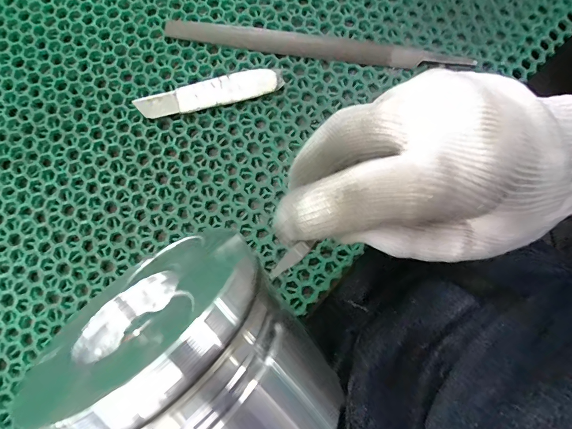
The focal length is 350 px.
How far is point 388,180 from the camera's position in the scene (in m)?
0.110

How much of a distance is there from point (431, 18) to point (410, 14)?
1.8cm

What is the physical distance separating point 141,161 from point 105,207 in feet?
0.141

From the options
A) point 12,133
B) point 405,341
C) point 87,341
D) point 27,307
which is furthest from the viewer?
point 405,341

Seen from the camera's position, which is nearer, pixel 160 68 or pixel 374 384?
pixel 160 68

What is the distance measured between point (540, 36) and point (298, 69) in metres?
0.201

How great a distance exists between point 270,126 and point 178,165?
77mm

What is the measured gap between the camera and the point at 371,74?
27.7 centimetres

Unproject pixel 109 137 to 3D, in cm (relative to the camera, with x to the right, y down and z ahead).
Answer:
(-13.5, -5.9, 26.4)

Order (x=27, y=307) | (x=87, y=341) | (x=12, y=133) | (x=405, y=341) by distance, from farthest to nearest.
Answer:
(x=405, y=341) > (x=12, y=133) > (x=27, y=307) > (x=87, y=341)

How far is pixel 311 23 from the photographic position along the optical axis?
0.928 ft

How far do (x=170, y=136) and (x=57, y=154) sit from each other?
0.282 ft

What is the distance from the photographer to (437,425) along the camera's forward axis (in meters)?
0.241

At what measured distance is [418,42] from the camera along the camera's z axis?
0.282m

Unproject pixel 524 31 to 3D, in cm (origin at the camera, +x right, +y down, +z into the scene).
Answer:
(19.6, -15.1, 28.4)

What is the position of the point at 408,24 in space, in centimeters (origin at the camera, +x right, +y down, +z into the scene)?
(10.1, -15.7, 28.5)

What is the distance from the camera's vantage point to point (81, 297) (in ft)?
0.799

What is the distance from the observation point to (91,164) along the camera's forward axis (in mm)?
260

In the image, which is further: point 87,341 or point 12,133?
point 12,133

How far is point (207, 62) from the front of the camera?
27.6 centimetres

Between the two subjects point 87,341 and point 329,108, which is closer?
point 87,341

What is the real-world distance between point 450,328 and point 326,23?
0.884ft

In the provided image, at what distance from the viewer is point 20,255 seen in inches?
9.76
